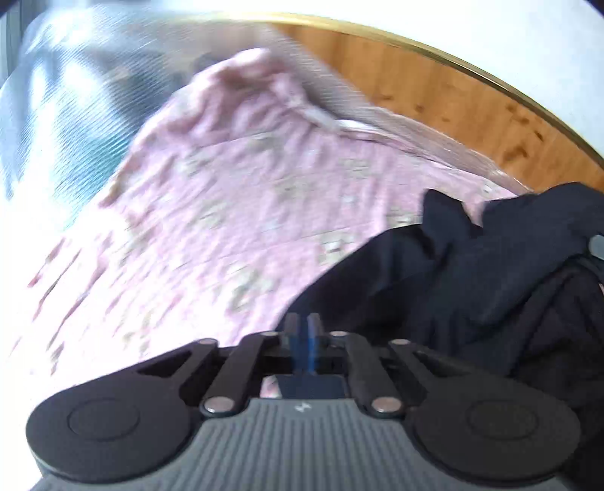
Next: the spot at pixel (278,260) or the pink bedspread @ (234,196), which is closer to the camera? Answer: The spot at pixel (278,260)
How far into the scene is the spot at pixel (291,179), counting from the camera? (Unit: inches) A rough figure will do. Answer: 17in
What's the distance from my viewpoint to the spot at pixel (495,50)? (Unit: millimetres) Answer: 309mm
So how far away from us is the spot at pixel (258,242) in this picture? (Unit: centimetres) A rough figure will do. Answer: 36cm
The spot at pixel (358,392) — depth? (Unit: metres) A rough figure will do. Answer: 0.06m
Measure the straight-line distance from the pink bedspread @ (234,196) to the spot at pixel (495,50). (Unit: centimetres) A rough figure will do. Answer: 53cm
